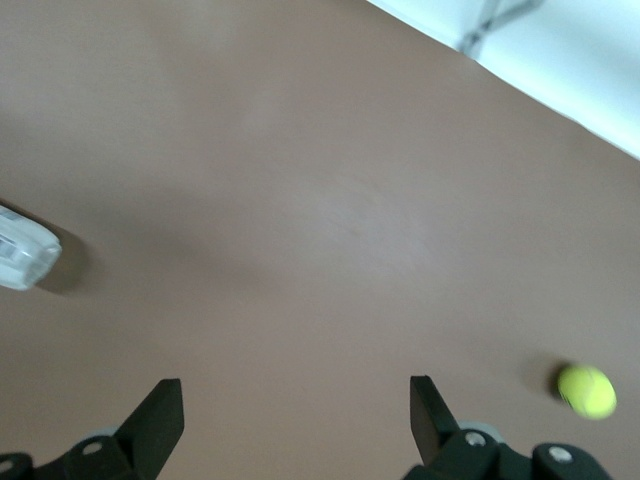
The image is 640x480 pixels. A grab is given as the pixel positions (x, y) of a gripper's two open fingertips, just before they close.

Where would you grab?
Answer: [[567, 413], [596, 362]]

